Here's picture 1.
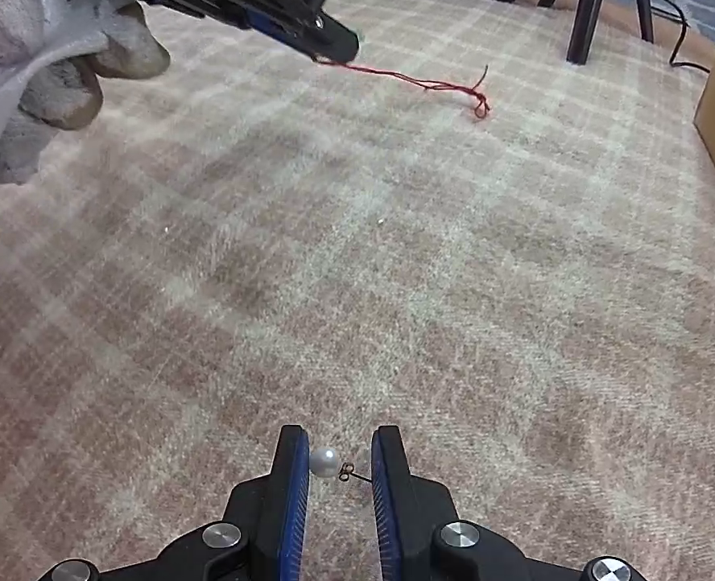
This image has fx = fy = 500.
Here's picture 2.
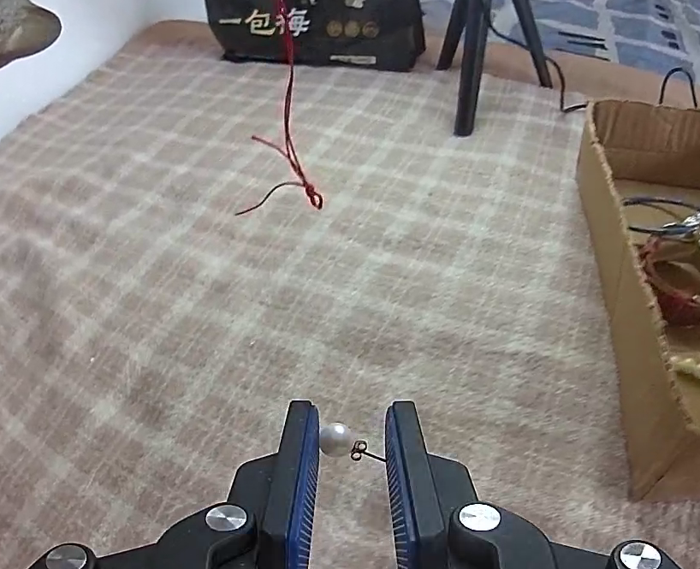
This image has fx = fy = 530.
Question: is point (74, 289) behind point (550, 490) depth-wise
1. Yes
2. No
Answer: 1. Yes

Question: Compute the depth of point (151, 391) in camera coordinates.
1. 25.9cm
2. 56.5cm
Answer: 1. 25.9cm

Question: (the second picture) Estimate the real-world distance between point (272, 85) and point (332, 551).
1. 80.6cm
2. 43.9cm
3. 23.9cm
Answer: 2. 43.9cm

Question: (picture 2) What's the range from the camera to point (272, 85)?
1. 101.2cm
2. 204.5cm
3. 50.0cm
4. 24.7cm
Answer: 3. 50.0cm

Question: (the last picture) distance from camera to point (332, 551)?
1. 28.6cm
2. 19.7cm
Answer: 2. 19.7cm

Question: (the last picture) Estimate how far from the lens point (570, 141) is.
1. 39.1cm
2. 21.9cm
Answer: 1. 39.1cm

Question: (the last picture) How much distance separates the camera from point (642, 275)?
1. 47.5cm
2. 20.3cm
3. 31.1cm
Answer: 2. 20.3cm

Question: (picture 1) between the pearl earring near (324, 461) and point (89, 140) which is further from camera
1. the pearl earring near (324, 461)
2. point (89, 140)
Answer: 2. point (89, 140)

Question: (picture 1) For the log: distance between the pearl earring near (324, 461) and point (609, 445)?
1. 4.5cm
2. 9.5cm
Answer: 2. 9.5cm

